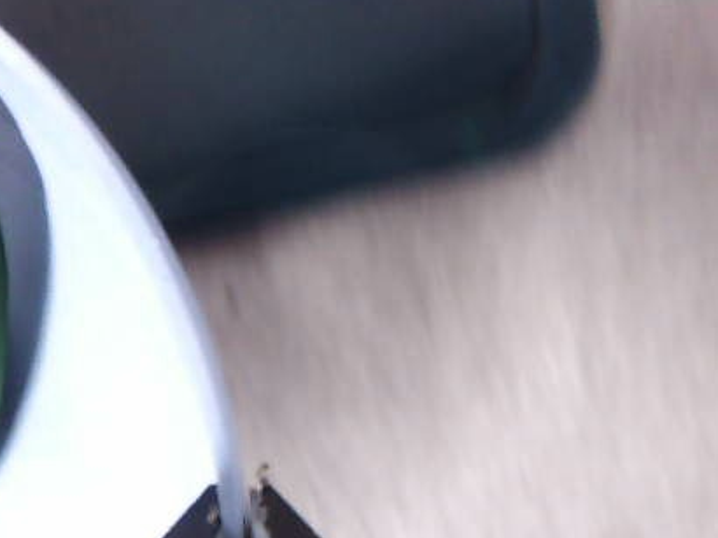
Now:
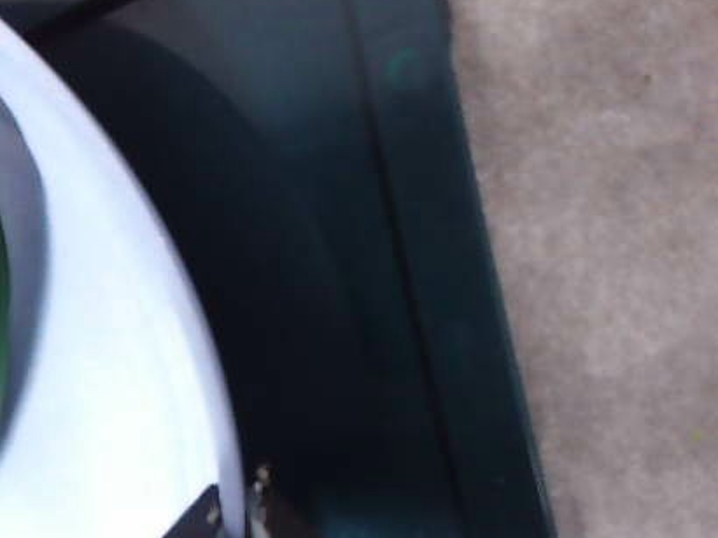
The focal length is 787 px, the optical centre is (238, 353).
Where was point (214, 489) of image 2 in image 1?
on the gripper
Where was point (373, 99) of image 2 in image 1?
out of view
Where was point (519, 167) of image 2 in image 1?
out of view
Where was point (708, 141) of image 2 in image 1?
out of view
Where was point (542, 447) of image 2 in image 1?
out of view
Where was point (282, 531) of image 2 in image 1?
on the gripper
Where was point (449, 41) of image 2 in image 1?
out of view
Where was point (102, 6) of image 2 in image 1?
out of view
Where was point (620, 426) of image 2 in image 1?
out of view
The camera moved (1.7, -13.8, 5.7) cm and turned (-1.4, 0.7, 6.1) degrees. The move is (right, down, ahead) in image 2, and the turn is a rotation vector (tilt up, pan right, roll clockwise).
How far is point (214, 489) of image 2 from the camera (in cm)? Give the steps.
Match in image 1: it moves with the camera, so can't triangulate
Estimated depth ≈ 12.4 cm
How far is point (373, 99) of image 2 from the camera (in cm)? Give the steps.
Match in image 1: out of view, so can't triangulate
Estimated depth ≈ 12.1 cm
